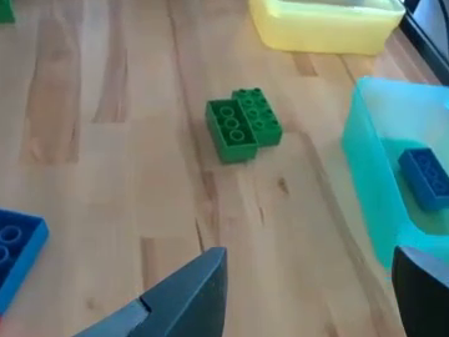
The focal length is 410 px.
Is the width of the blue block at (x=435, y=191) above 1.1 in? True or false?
true
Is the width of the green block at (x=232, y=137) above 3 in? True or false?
false
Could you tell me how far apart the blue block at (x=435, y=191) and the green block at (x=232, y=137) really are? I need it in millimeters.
195 mm
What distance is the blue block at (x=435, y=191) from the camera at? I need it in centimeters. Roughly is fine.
Around 38 cm.
